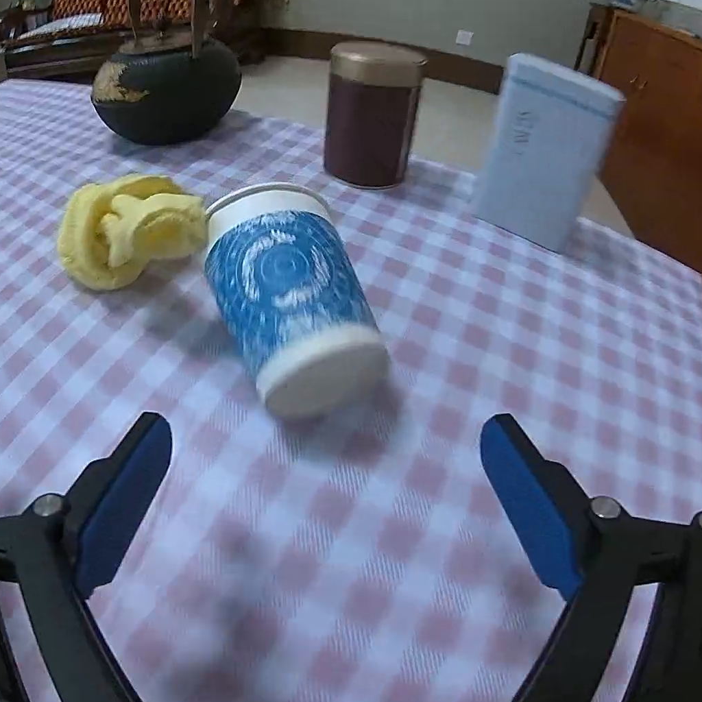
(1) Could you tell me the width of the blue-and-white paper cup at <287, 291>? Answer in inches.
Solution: 2.1
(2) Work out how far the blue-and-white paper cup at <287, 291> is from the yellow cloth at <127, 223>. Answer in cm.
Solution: 8.1
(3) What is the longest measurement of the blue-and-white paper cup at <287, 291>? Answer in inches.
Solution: 3.9
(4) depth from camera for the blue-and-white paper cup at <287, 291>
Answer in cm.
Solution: 15.0
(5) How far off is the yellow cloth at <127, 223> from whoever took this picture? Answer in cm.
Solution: 16.8
